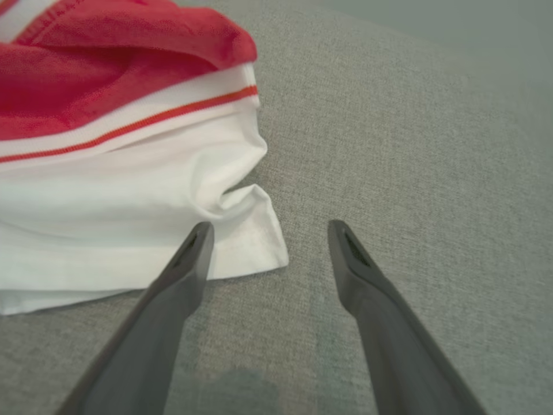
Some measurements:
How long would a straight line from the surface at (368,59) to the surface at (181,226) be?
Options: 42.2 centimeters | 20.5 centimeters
20.5 centimeters

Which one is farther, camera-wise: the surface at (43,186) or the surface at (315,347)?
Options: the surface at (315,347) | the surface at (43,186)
the surface at (315,347)

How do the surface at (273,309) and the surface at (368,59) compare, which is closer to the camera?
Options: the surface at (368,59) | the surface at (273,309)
the surface at (273,309)

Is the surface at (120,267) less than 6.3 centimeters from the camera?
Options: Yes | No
No

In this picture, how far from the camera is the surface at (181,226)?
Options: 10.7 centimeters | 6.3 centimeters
10.7 centimeters

